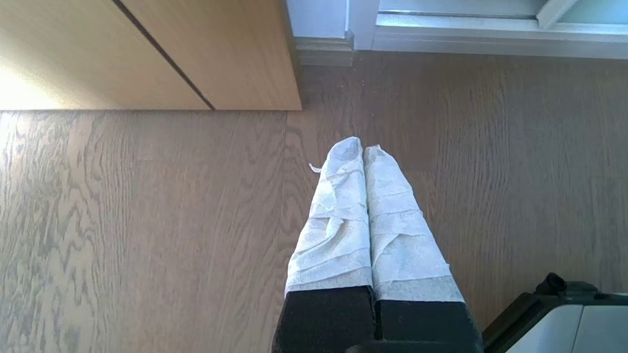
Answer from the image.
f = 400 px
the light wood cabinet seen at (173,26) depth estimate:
46 cm.
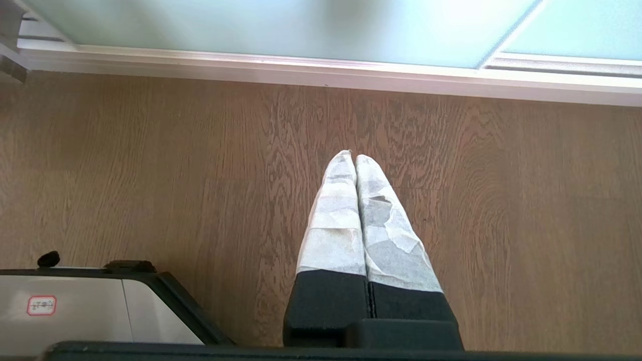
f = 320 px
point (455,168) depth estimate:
73 cm.
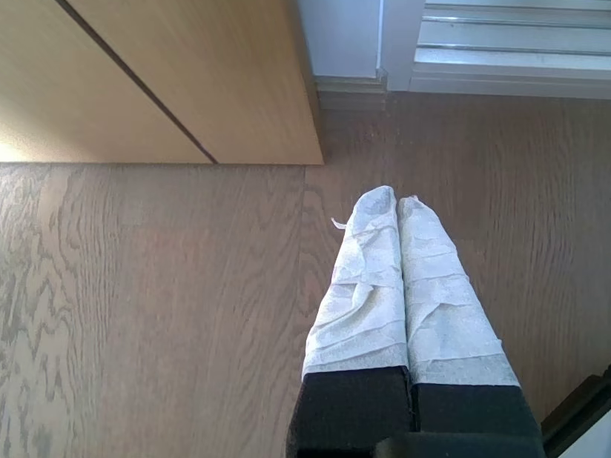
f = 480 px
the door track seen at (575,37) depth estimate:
67 cm.
